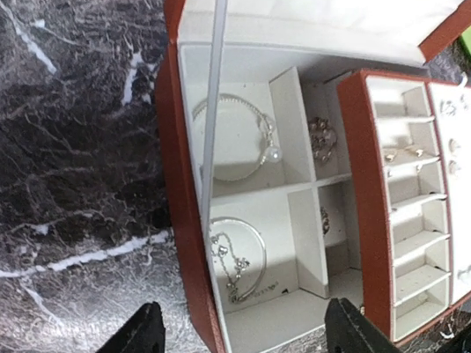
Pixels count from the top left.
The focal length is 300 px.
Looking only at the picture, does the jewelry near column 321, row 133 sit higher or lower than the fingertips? Higher
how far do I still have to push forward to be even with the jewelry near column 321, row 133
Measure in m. About 0.159 m
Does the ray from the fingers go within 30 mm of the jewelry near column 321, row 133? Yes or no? No
